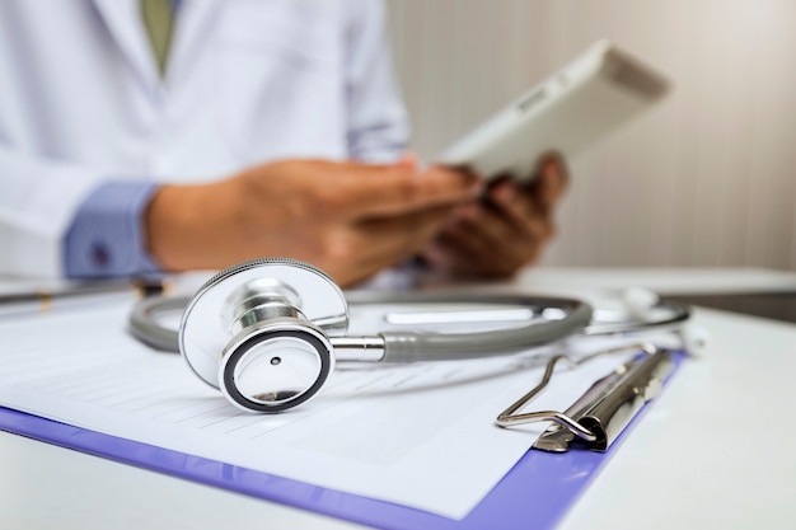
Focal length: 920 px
distance the shirt cuff at pixel (109, 233) to the metal clip on clipboard at pixel (597, 402): 394 mm
farther from lens, the stethoscope at pixel (309, 327) or the tablet computer at pixel (560, 115): the tablet computer
spatial distance the stethoscope at pixel (309, 327) to the tablet computer at pixel (560, 115): 319 mm
the shirt cuff at pixel (109, 233) camera depth: 597 mm
